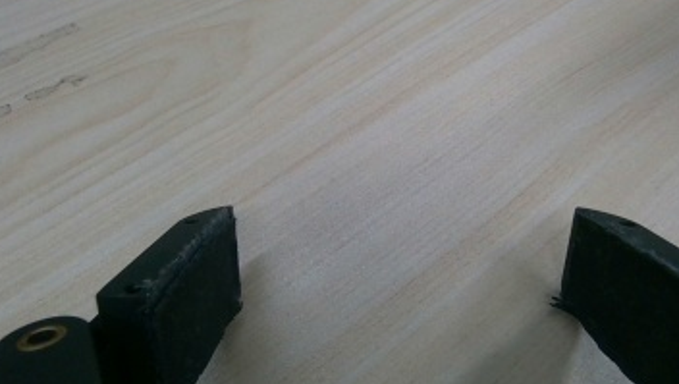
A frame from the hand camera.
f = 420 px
1. Estimate the distance between the camera and pixel x=340, y=85. A rough figure will do.
~14 cm
2. Estimate the distance between the camera and pixel x=643, y=93. A rough figure will do.
~13 cm
3. Estimate the distance between the camera and pixel x=537, y=383. A rough figure will do.
~9 cm
4. Estimate the distance between the camera and pixel x=271, y=145. A rough figure will do.
~13 cm
5. Estimate the distance between the camera and pixel x=12, y=377. A rough figure will do.
~5 cm
6. Estimate the distance between the camera and pixel x=442, y=60. A rough figure will do.
~14 cm
7. How far from pixel x=340, y=85 is pixel x=12, y=377? A rough figure will do.
~11 cm
